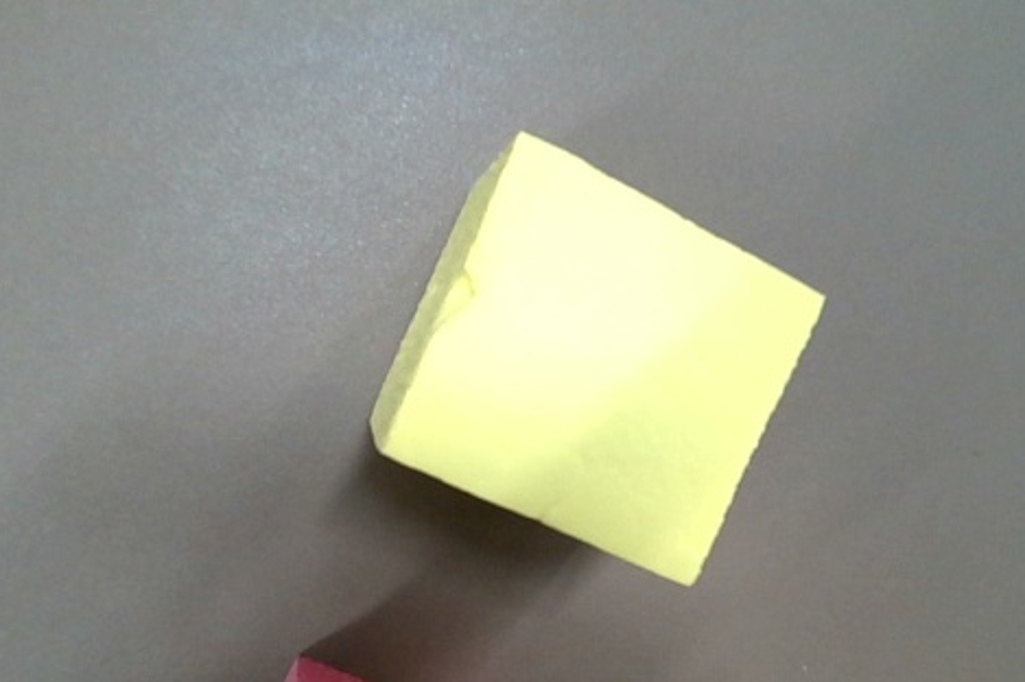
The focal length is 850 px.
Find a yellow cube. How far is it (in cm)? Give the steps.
Pixel: (597, 357)
Opposite edges: (523, 514), (665, 209)
Size in pixels = sqrt((665 - 523)**2 + (514 - 209)**2) = 336 px
Real size ~ 5.7 cm
Distance = focal length * real size / size in pixels = 850 * 5.7 / 336 = 14.4 cm
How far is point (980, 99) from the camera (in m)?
0.215
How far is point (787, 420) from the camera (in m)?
0.217
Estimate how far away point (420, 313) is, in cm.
17.7
